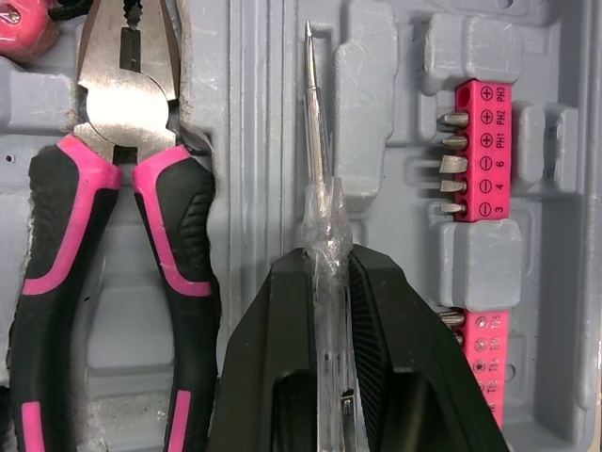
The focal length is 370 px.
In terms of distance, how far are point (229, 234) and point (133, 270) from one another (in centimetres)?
3.5

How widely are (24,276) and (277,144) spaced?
0.088 metres

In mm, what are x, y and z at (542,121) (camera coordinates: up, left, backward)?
(38, -86, -132)

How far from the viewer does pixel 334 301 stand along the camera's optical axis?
93 mm

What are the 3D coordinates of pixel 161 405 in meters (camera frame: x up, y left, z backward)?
(-0.059, 0.047, -0.125)

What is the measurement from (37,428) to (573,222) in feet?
0.626

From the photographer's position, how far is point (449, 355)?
6.2cm

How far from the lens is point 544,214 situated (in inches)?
5.63

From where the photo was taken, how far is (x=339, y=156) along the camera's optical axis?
0.119 m

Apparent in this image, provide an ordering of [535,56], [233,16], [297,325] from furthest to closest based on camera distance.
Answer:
[535,56], [233,16], [297,325]

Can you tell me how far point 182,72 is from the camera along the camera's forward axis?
0.118m

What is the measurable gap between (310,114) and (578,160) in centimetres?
10.0

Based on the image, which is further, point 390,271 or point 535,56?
point 535,56

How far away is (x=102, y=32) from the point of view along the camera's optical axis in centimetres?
11.4

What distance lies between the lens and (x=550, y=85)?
140 millimetres

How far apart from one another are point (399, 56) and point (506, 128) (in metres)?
0.045

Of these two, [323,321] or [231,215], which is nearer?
[323,321]

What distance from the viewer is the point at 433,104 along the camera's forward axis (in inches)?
5.19

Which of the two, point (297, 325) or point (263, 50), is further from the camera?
point (263, 50)

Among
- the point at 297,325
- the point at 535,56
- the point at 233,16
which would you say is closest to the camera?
the point at 297,325

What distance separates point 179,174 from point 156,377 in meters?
0.068

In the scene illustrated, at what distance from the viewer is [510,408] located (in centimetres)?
14.5

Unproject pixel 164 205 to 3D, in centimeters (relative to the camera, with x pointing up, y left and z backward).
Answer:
(0.7, 4.2, -11.4)
